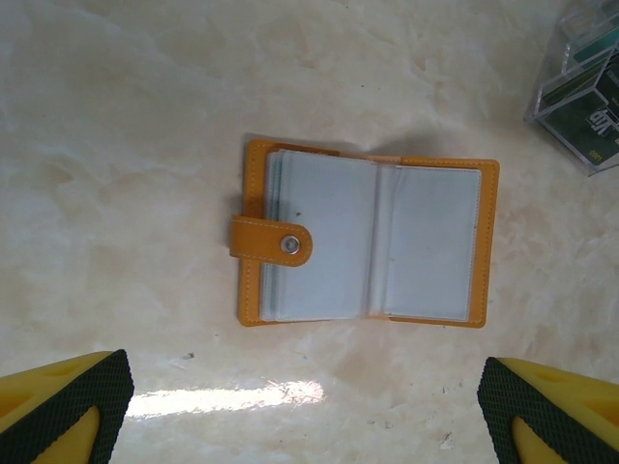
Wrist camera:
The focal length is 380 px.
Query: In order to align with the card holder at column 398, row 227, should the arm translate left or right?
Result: right
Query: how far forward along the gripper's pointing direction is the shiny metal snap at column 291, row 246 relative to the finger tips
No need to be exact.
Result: 10 cm
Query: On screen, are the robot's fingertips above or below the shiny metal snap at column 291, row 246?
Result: below
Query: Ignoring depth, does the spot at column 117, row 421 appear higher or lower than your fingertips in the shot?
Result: lower
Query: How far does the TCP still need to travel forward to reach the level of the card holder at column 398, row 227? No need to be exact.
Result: 15 cm
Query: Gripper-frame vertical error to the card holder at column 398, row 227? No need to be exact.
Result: down: 3 cm
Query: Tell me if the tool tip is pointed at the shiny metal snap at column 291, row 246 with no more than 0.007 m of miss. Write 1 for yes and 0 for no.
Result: 0
